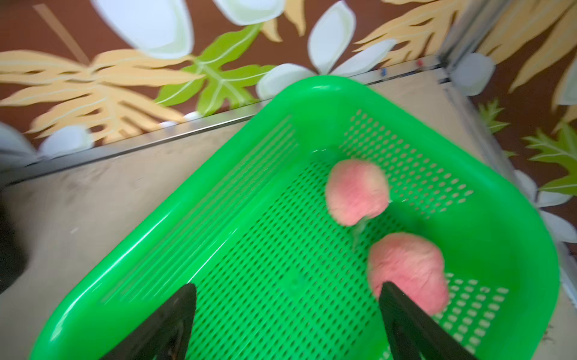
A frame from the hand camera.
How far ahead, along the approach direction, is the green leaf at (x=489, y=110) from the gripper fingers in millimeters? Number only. 287
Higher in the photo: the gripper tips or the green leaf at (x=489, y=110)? the green leaf at (x=489, y=110)
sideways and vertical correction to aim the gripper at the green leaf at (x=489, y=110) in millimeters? right by 332 / up by 34
